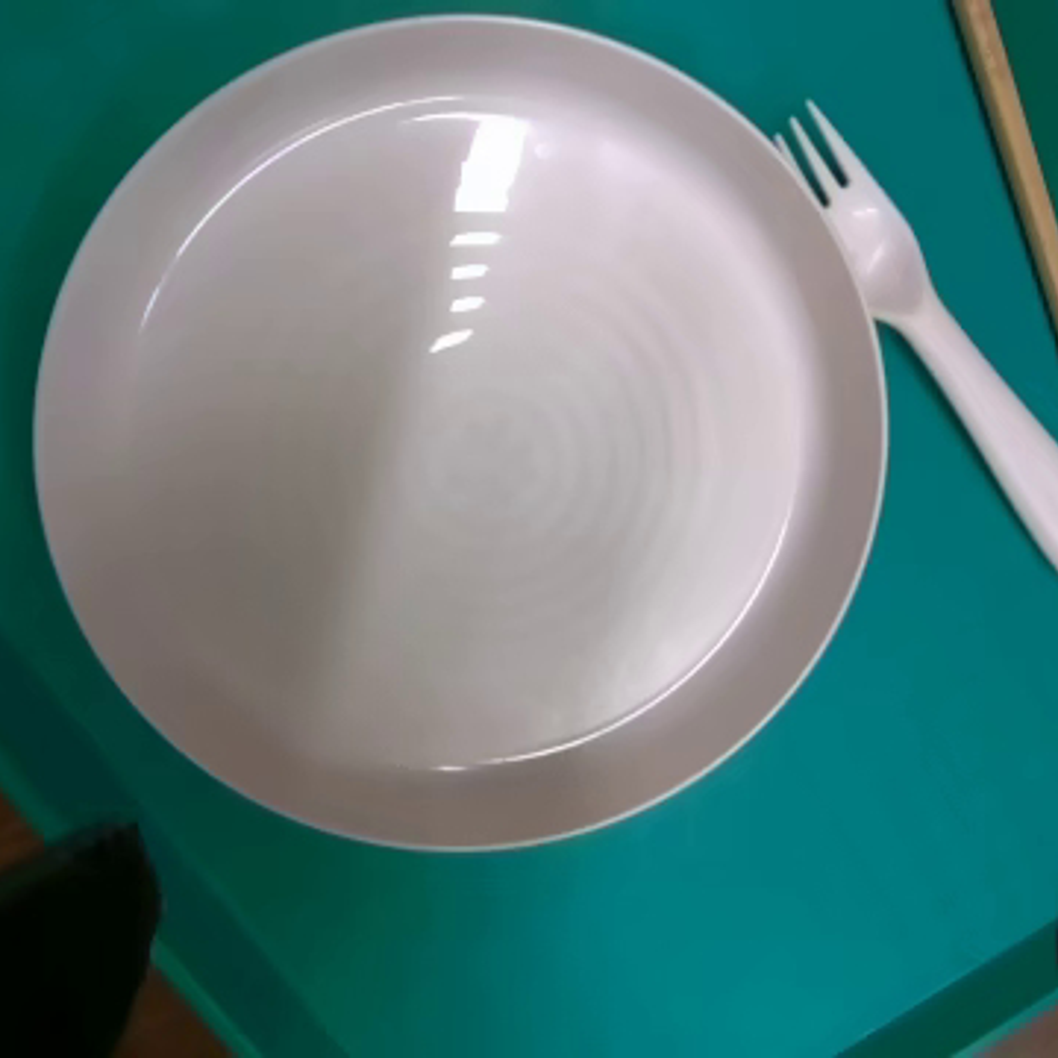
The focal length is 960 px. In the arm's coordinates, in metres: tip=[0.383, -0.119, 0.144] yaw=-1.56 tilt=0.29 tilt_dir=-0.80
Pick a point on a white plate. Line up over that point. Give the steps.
White plate: pixel (462, 409)
Going straight down, the gripper lands at: (479, 523)
Error right in the image ≈ -0.004 m
Error up in the image ≈ 0.027 m
Image right, in the arm's axes = (cos(yaw), sin(yaw)) = (cos(-1.56), sin(-1.56)) = (0.011, -1.000)
Image up, in the arm's axes = (-sin(yaw), cos(yaw)) = (1.000, 0.011)
Move = error right × image right + error up × image up = -0.004 × (0.011, -1.000) + 0.027 × (1.000, 0.011) = (0.027, 0.004) m
Goal = tip + move = (0.383, -0.119) + (0.027, 0.004) = (0.410, -0.115) m
Distance to move = √(0.027² + 0.004²) = 0.027 m
Lined up to begin with (within 0.02 m)? 0.027 ≥ 0.02, so no
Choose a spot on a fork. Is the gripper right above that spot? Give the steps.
Fork: pixel (1050, 489)
Going straight down, the gripper lands at: (479, 523)
Error right in the image ≈ 0.153 m
Error up in the image ≈ 0.004 m
Image right, in the arm's axes = (cos(yaw), sin(yaw)) = (cos(-1.56), sin(-1.56)) = (0.011, -1.000)
Image up, in the arm's axes = (-sin(yaw), cos(yaw)) = (1.000, 0.011)
Move = error right × image right + error up × image up = 0.153 × (0.011, -1.000) + 0.004 × (1.000, 0.011) = (0.006, -0.153) m
Goal = tip + move = (0.383, -0.119) + (0.006, -0.153) = (0.389, -0.272) m
Distance to move = √(0.006² + (-0.153)²) = 0.153 m
Lined up (within 0.02 m)? 0.153 ≥ 0.02, so no
